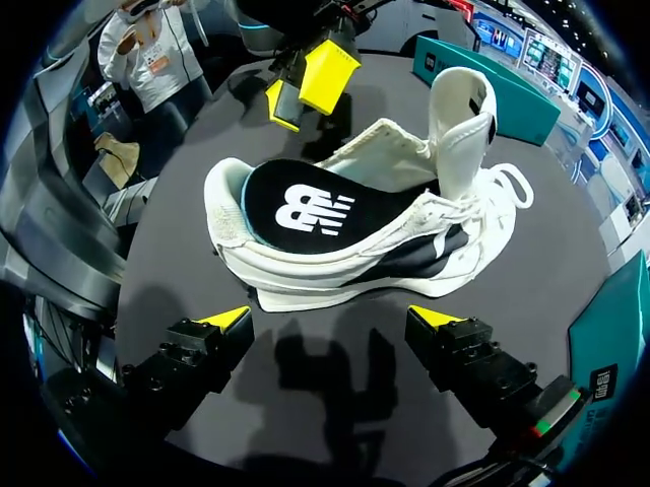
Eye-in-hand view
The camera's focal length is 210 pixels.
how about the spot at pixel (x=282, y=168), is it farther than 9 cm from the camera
yes
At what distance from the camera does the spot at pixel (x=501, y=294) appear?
roughly 17.3 cm
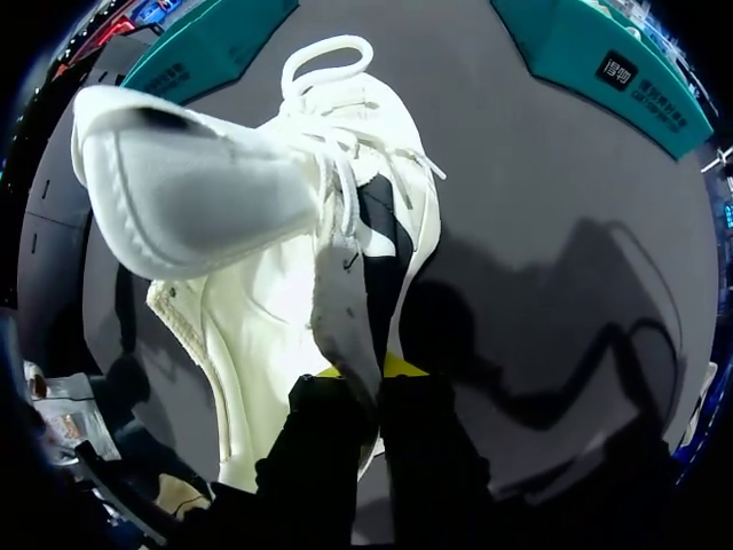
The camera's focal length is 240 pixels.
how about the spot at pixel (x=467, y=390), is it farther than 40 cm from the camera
no
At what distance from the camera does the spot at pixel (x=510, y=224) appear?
roughly 16.8 cm
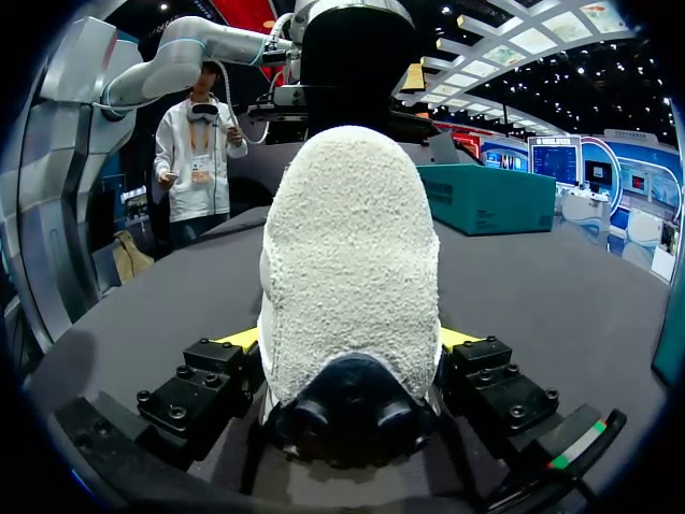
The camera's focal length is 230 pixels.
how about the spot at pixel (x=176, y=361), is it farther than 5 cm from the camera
yes
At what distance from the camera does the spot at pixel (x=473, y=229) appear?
roughly 39.4 cm
